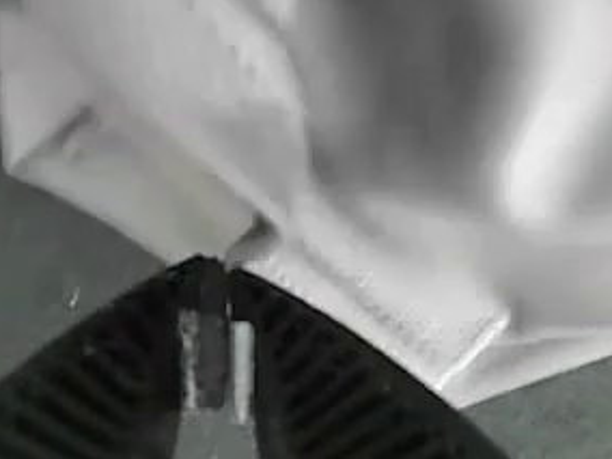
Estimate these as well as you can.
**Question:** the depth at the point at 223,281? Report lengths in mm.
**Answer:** 133 mm

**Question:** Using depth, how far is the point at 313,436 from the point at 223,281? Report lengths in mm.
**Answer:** 35 mm

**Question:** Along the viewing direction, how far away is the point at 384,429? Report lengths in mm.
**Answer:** 103 mm

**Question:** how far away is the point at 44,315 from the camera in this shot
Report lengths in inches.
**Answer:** 7.3 in

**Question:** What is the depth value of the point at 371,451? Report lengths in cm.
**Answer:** 10.0 cm

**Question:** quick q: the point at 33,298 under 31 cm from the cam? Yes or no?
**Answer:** Yes

